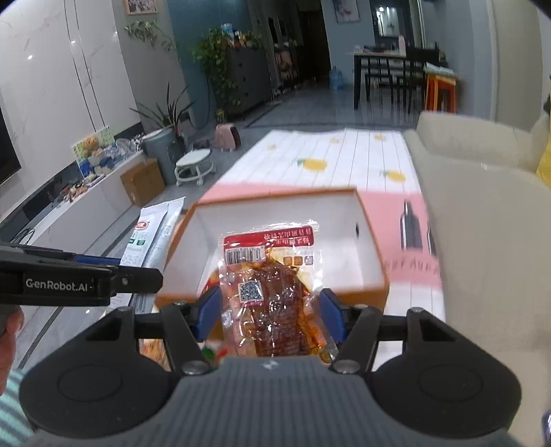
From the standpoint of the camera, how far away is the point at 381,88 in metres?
3.691

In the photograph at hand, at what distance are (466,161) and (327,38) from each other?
4.562 meters

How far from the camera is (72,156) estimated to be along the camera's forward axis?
135.9 centimetres

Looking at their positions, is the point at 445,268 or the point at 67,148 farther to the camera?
the point at 67,148

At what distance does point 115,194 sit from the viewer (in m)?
1.537

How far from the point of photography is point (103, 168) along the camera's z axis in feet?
4.837

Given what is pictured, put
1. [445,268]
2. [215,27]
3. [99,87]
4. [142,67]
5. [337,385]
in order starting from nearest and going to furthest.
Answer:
[337,385] < [445,268] < [99,87] < [142,67] < [215,27]

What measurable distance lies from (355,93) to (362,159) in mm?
2603

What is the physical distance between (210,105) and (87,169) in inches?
71.76

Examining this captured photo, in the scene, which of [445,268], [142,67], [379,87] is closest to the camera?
[445,268]

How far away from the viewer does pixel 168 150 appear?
5.478 feet

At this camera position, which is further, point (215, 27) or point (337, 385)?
point (215, 27)

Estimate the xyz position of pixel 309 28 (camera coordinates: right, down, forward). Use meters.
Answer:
(0.839, -4.372, 4.241)

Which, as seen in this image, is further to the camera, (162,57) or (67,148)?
(162,57)

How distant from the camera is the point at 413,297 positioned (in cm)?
34.9

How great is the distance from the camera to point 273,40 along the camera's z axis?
4124mm

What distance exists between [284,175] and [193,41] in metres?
2.644

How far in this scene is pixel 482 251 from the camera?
1.267 feet

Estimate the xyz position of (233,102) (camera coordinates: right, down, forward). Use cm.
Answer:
(-45.2, -156.6, 283.6)

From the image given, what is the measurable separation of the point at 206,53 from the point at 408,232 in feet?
9.487

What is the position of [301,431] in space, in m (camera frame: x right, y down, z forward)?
(0.005, 0.036, 0.036)

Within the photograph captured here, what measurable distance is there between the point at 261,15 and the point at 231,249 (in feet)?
17.174

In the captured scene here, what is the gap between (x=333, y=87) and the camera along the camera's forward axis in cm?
401.7
